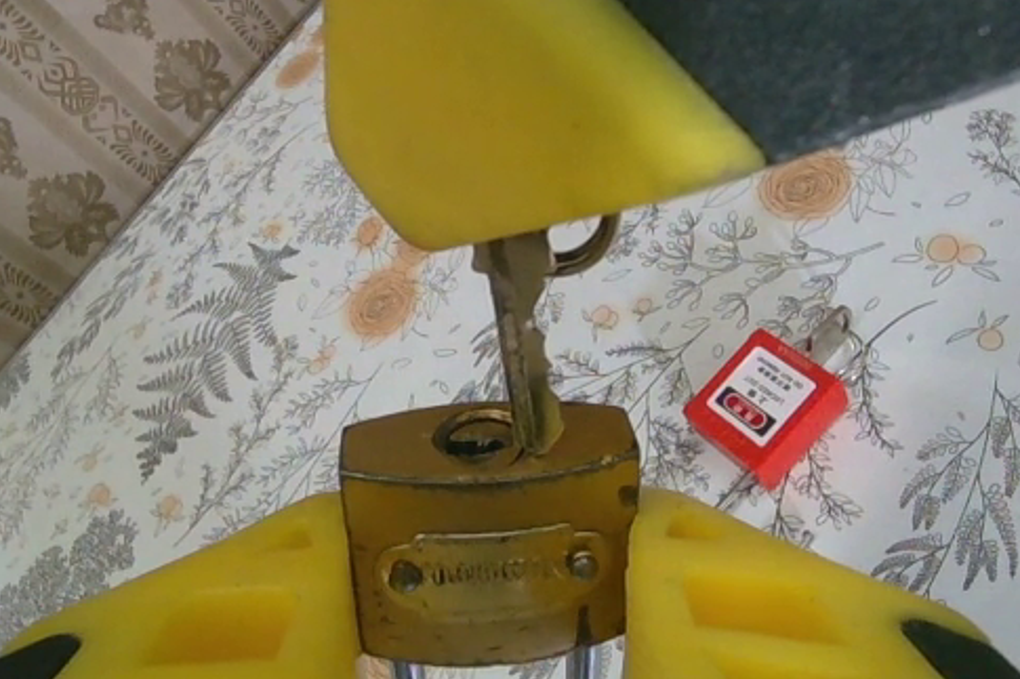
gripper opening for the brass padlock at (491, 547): 2.8cm.
